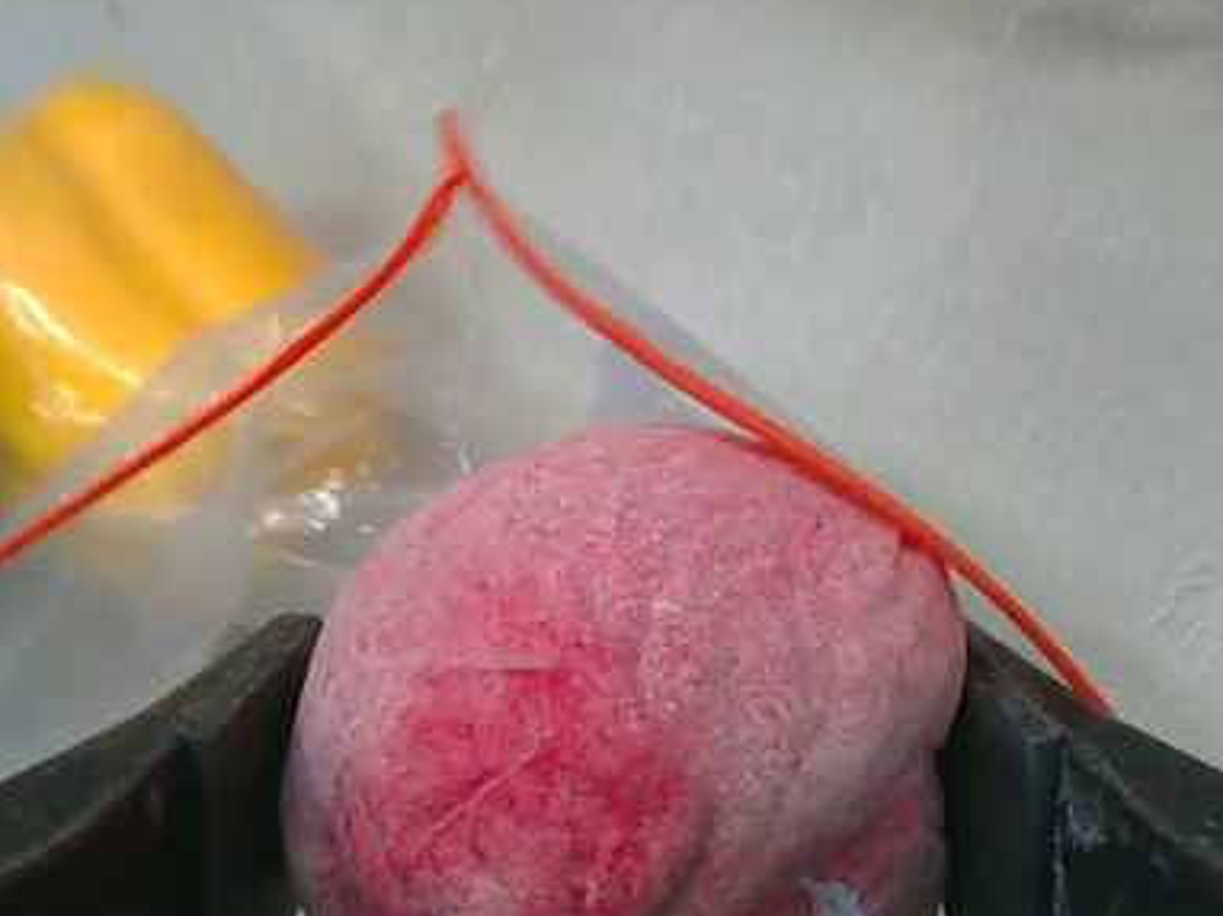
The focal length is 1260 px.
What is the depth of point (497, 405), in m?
0.239
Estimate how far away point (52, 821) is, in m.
0.087
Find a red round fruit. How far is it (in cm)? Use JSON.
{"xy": [613, 751], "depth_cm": 10.5}
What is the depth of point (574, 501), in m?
0.120
